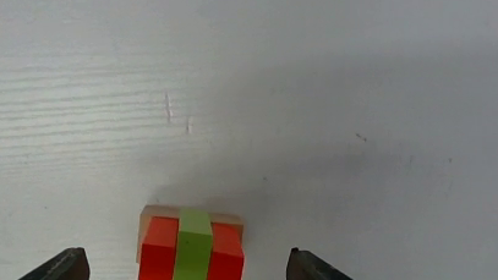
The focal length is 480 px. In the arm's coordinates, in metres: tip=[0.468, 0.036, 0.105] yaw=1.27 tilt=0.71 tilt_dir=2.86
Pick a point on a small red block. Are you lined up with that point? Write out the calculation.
Small red block: pixel (159, 243)
Spot straight below the gripper: (187, 232)
Error right in the image ≈ -0.011 m
Error up in the image ≈ -0.003 m
Image right, in the arm's axes = (cos(yaw), sin(yaw)) = (cos(1.27), sin(1.27)) = (0.296, 0.955)
Image up, in the arm's axes = (-sin(yaw), cos(yaw)) = (-0.955, 0.296)
Move = error right × image right + error up × image up = -0.011 × (0.296, 0.955) + (-0.003) × (-0.955, 0.296) = (0.000, -0.011) m
Goal = tip + move = (0.468, 0.036) + (0.000, -0.011) = (0.468, 0.025) m
Distance to move = √(0.000² + (-0.011)²) = 0.011 m
Lined up (within 0.02 m)? 0.011 < 0.02, so yes
